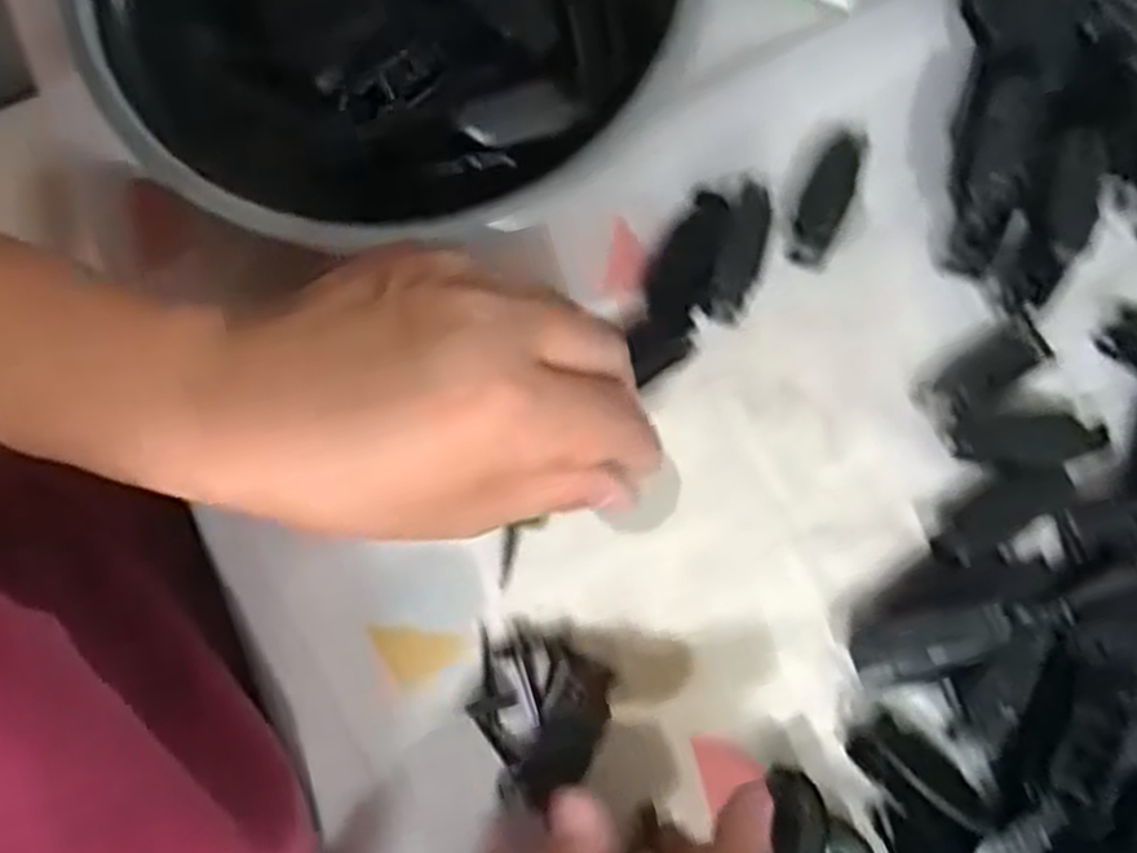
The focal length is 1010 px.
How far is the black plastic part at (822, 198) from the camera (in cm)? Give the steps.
Endpoints: (854, 131), (798, 264)
True span ≈ 5.1 cm
Span in pixels = √((854 − 798)² + (264 − 131)²) = 144 px
Depth = focal length × true span ÷ span in pixels = 1010 × 5.1 ÷ 144 = 35.8 cm
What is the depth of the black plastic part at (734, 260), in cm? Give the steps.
Endpoints: (757, 182), (721, 323)
True span ≈ 5.1 cm
Span in pixels = √((757 − 721)² + (323 − 182)²) = 146 px
Depth = focal length × true span ÷ span in pixels = 1010 × 5.1 ÷ 146 = 35.3 cm
